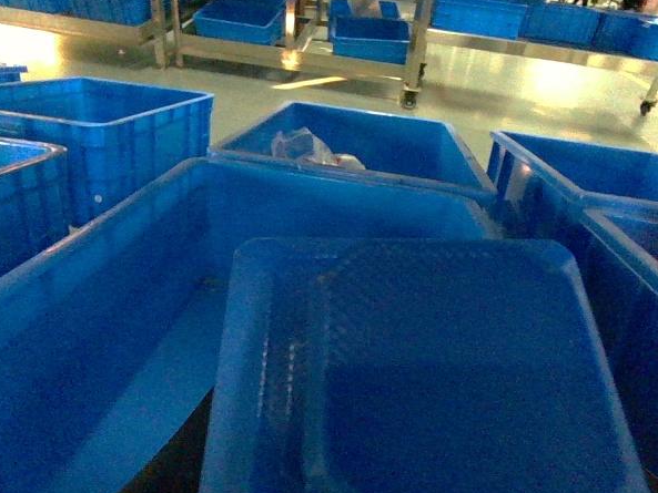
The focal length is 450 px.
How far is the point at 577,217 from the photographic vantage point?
0.512 meters

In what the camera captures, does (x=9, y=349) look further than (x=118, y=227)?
No

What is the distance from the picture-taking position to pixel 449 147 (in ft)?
2.648

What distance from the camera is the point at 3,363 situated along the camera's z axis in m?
0.248

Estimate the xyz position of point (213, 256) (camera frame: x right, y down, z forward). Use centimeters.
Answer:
(-14.1, 1.2, 55.2)

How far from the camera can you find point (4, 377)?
0.821 feet

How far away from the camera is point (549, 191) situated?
602 millimetres

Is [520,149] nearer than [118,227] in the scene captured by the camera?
No

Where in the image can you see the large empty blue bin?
[120, 341]

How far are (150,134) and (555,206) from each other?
2.018 ft

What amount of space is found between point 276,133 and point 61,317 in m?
0.596

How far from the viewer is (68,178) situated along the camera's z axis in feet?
2.091

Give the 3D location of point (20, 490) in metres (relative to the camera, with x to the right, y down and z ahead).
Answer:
(-0.190, 0.151, 0.277)

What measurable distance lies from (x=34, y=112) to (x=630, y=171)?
1213mm

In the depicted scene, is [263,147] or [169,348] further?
[263,147]

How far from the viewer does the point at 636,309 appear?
378mm

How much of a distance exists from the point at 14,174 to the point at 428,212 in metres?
0.423

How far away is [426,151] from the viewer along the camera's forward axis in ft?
3.078
